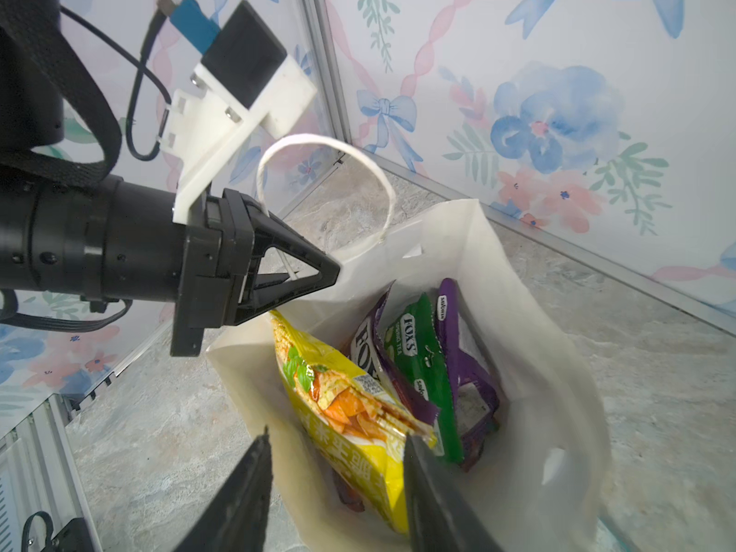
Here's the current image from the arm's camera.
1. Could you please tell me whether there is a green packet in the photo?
Yes, there is a green packet in the photo.
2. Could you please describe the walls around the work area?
The walls are pale and decorated with blue and pink flowers, green leaves and ribbons.
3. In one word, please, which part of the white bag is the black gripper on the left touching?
Handle
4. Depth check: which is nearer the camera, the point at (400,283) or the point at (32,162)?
The point at (32,162) is the nearer one.
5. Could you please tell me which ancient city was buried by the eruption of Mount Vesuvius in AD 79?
Pompeii
